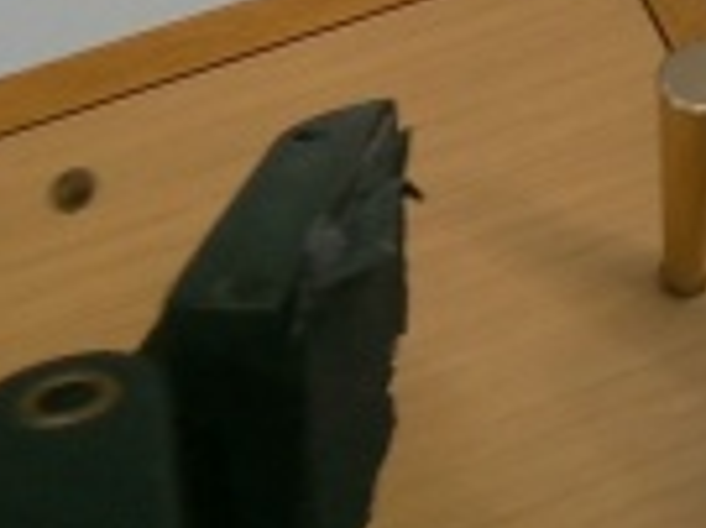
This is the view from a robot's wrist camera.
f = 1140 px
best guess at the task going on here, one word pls Insertion
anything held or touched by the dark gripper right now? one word Nothing
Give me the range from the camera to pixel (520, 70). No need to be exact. 17 centimetres.
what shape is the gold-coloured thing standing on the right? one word Cylinder
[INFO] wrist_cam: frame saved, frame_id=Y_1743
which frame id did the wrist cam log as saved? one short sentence The saved frame id is Y_1743.
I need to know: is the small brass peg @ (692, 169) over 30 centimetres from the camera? No.
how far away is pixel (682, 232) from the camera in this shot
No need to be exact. 14 centimetres.
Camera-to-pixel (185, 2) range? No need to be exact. 19 centimetres.
